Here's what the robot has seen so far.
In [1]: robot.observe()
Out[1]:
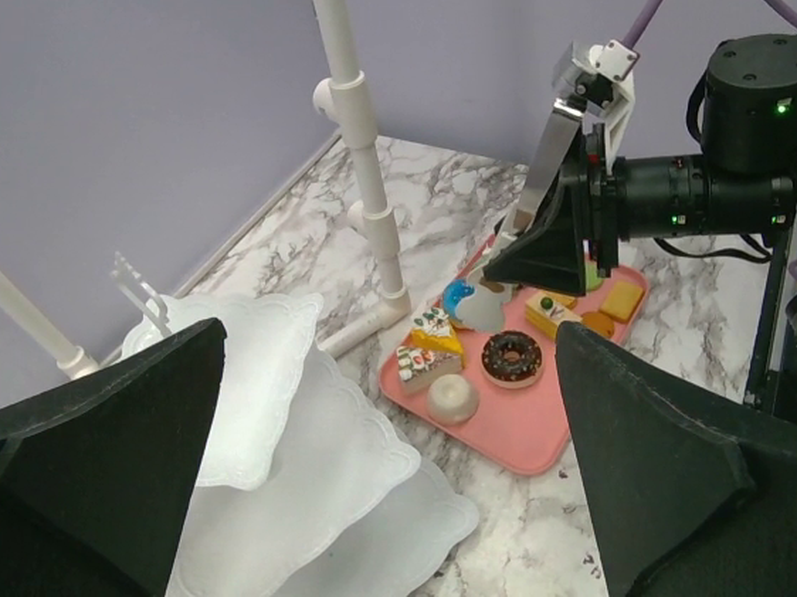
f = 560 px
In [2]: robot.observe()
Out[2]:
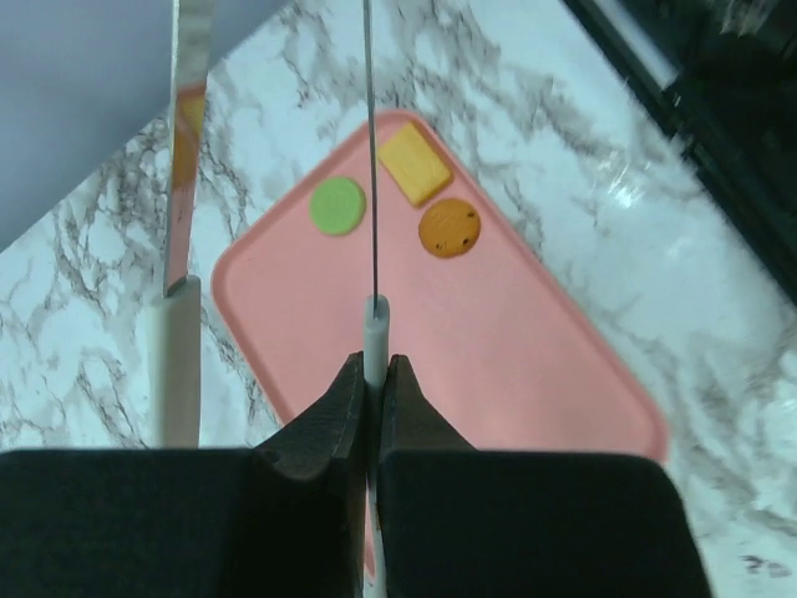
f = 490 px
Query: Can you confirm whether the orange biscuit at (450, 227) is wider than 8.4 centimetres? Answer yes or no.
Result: no
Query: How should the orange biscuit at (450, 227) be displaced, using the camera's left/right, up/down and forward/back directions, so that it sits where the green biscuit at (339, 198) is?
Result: 8.1 centimetres to the left / 2.7 centimetres up / 3.1 centimetres forward
